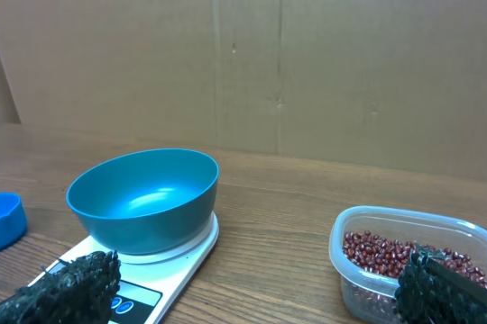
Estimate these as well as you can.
So how far away from us is the bowl at x=141, y=198 in this picture, in inches?
16.0
Camera-wise, the white scale at x=156, y=274 or the blue plastic handled scoop at x=2, y=223, which is closer?
white scale
Give your best guess for how wide the bowl at x=141, y=198 is. (Unit: inches)
5.3
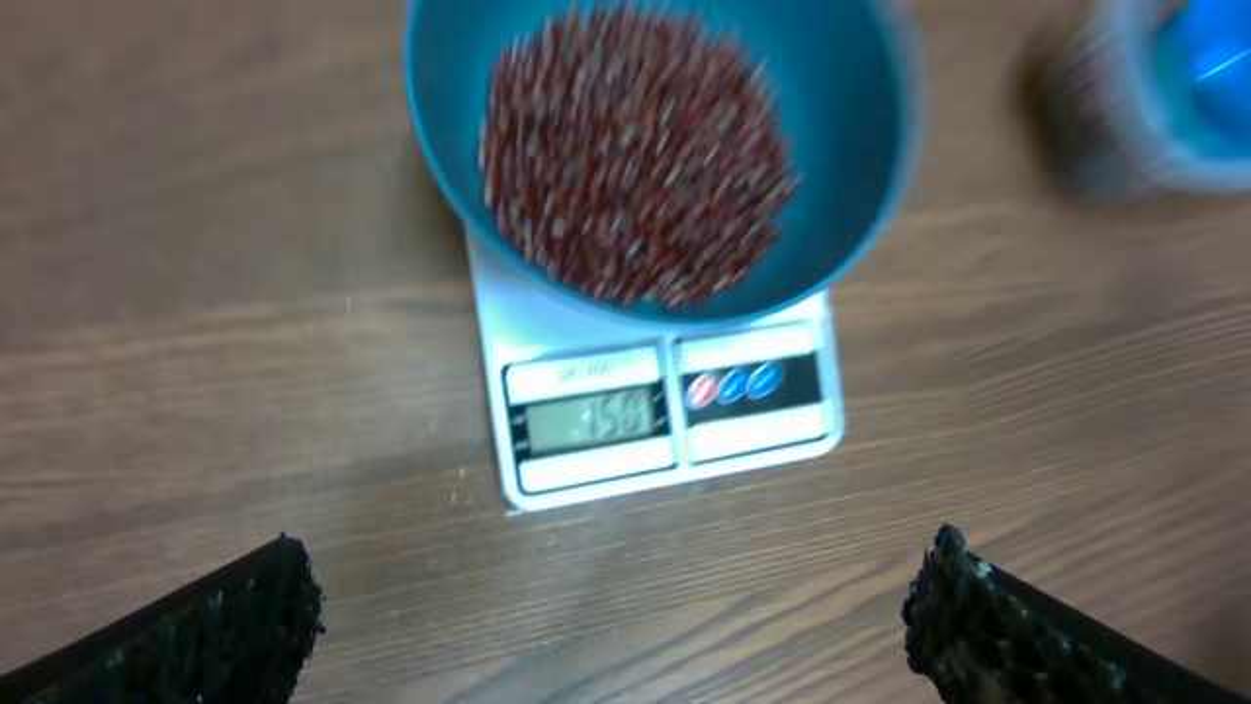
So how far away from us is the display at x=597, y=419 in this picture, in inches?
10.6
Give your best guess for how wide the display at x=597, y=419 is. (Unit: inches)
0.8
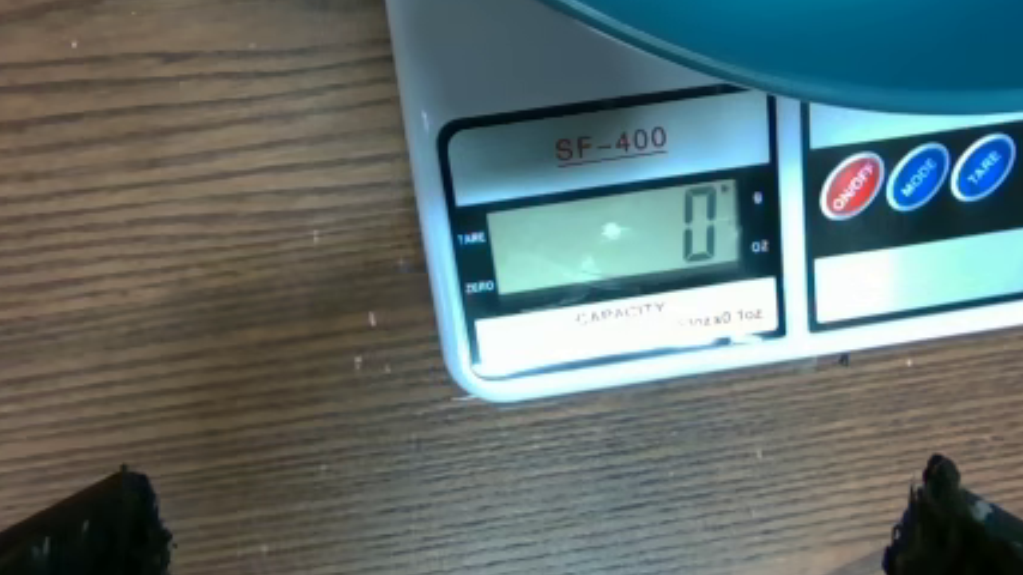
So how far away from us is the display at x=657, y=231 in this picture, in inches?
6.4
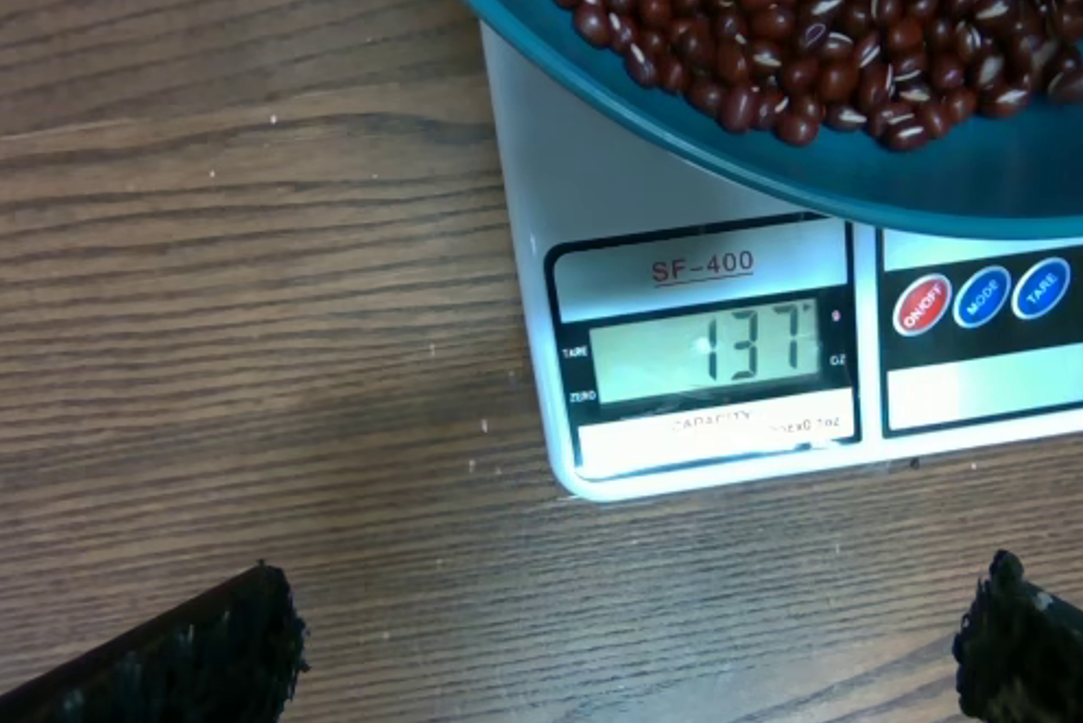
So how far away from us is the display at x=743, y=346 in this picture, in inches?
6.4
